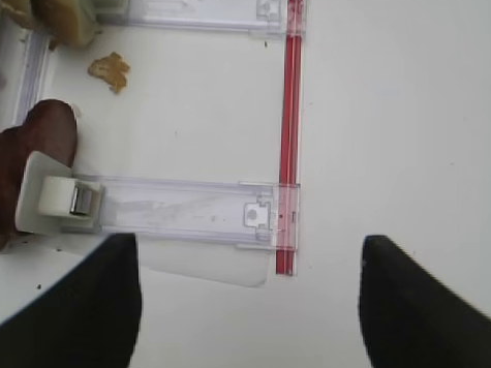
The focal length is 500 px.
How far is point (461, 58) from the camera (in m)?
0.322
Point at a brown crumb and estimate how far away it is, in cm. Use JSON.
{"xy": [111, 70], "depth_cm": 31.8}
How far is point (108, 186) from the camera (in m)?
0.301
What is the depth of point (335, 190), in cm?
30.1
